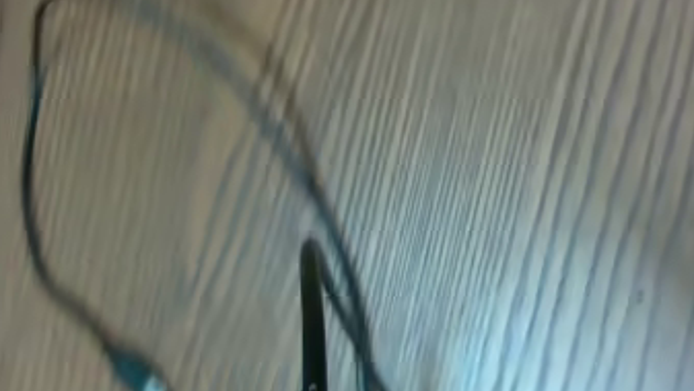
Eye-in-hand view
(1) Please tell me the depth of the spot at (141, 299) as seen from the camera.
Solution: 35.0 cm.
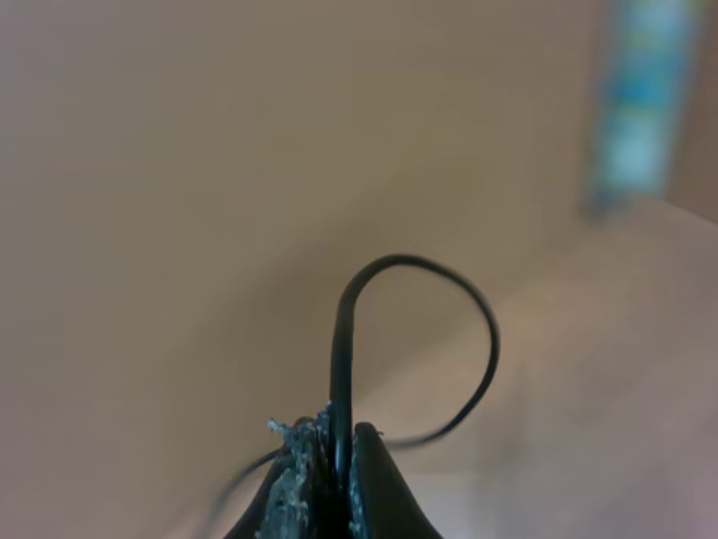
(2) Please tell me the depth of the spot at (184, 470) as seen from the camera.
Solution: 34.2 cm.
